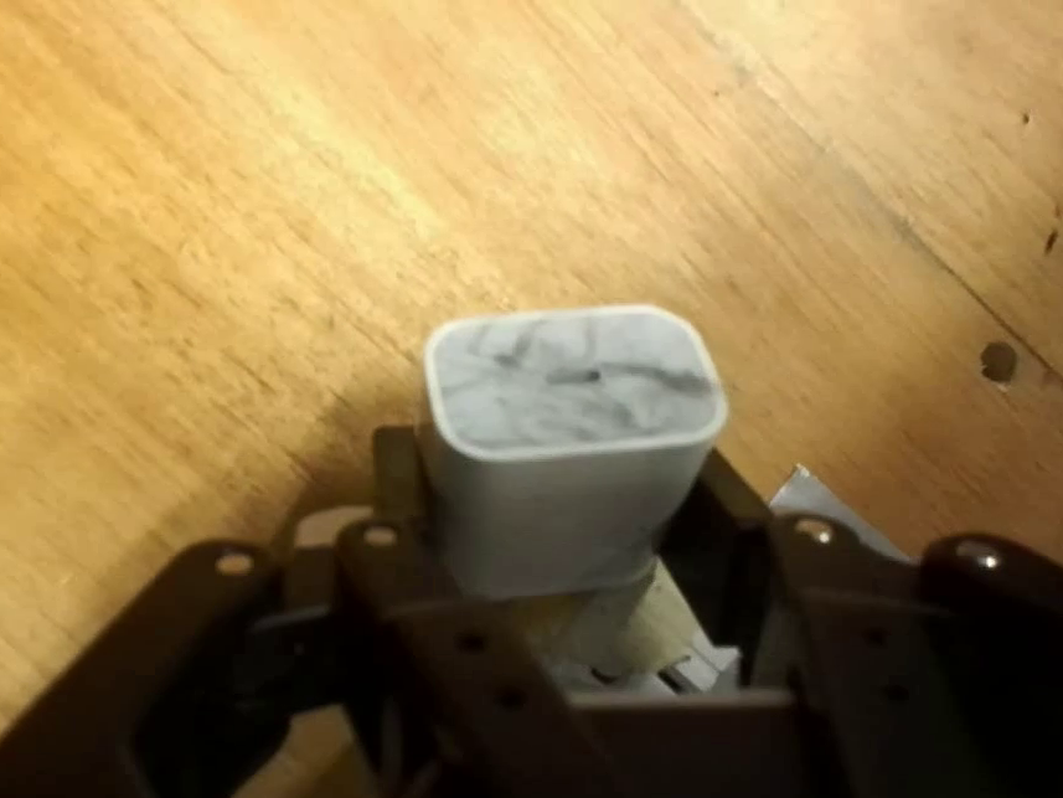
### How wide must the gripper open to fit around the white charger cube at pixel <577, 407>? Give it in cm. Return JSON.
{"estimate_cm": 4.1}

